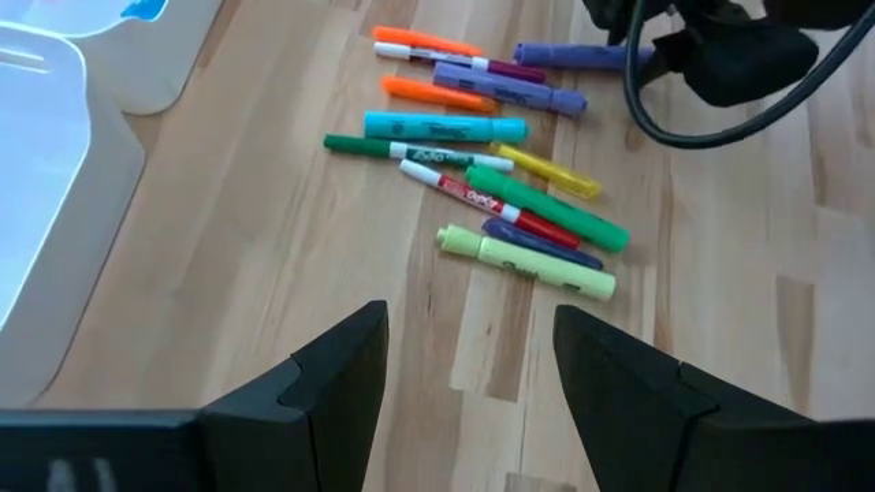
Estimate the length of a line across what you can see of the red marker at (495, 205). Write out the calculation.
True size ≈ 13.6 cm
Edges: (402, 162), (578, 245)
Size in pixels = √((578 − 402)² + (245 − 162)²) = 195 px
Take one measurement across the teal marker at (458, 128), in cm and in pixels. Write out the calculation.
True size ≈ 11.9 cm
Edges: (364, 124), (526, 132)
Size in pixels = √((526 − 364)² + (132 − 124)²) = 162 px
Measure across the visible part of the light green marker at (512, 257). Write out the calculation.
True size ≈ 12.4 cm
Edges: (437, 234), (615, 290)
Size in pixels = √((615 − 437)² + (290 − 234)²) = 187 px
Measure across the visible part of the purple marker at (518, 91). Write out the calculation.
True size ≈ 12.0 cm
Edges: (434, 73), (586, 106)
Size in pixels = √((586 − 434)² + (106 − 73)²) = 156 px
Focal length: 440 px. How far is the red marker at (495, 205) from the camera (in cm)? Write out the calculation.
Depth = focal length × true size / size in pixels = 440 × 13.6 / 195 = 30.7 cm
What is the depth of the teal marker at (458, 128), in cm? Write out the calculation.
Depth = focal length × true size / size in pixels = 440 × 11.9 / 162 = 32.3 cm
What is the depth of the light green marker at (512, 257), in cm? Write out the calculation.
Depth = focal length × true size / size in pixels = 440 × 12.4 / 187 = 29.2 cm
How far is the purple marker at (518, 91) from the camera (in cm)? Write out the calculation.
Depth = focal length × true size / size in pixels = 440 × 12.0 / 156 = 33.8 cm
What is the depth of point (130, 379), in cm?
25.7
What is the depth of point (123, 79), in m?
0.269
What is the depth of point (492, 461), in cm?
26.6
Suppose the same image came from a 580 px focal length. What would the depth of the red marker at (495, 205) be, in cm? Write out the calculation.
Depth = focal length × true size / size in pixels = 580 × 13.6 / 195 = 40.5 cm
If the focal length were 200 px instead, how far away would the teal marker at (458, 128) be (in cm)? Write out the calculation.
Depth = focal length × true size / size in pixels = 200 × 11.9 / 162 = 14.7 cm
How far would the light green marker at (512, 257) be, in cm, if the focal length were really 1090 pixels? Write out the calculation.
Depth = focal length × true size / size in pixels = 1090 × 12.4 / 187 = 72.3 cm
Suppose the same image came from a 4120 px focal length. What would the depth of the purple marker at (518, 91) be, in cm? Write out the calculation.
Depth = focal length × true size / size in pixels = 4120 × 12.0 / 156 = 316.9 cm
